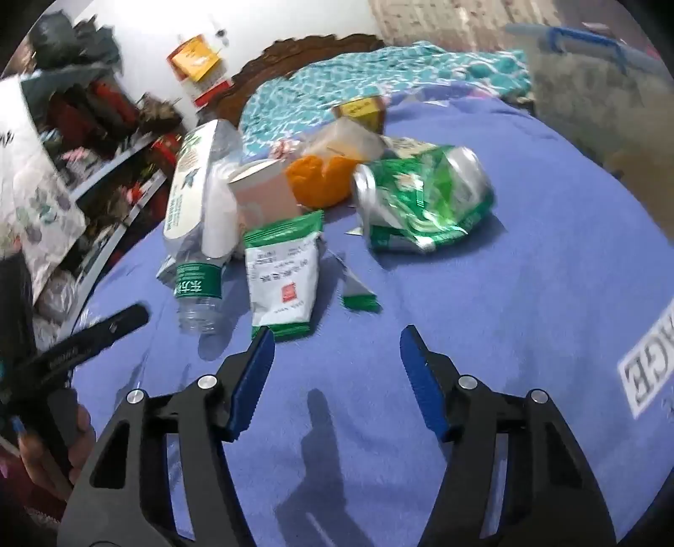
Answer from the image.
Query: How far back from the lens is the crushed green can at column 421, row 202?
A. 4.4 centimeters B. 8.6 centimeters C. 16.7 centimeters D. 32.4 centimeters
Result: C
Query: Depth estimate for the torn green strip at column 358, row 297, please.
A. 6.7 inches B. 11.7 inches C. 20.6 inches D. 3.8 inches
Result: A
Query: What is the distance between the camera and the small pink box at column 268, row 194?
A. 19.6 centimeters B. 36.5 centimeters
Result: A
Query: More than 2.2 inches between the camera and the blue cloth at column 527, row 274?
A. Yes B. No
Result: A
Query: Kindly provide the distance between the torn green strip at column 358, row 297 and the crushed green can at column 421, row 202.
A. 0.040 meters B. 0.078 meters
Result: B
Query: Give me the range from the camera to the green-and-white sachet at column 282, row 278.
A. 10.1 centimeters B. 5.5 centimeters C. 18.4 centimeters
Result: C
